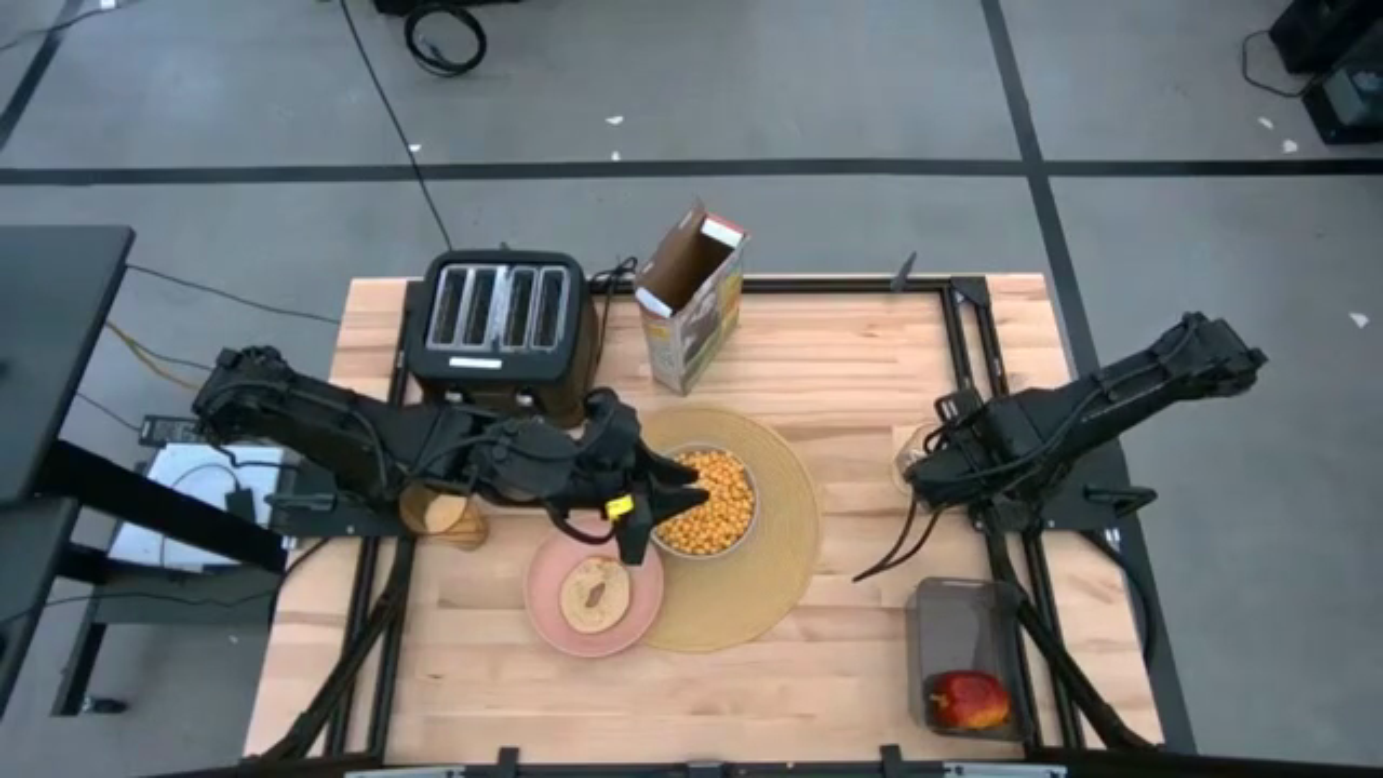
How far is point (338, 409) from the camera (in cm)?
62.2
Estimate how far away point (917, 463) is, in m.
0.770
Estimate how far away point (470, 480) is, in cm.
58.5
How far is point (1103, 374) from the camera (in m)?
0.688
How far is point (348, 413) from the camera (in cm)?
62.1
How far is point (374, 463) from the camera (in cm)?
89.1
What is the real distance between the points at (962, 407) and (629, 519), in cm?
49.4
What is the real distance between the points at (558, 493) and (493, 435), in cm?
10.4
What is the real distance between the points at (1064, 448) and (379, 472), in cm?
87.5
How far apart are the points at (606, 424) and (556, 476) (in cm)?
6.9
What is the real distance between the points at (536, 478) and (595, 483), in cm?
9.6
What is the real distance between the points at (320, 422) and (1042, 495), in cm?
85.6
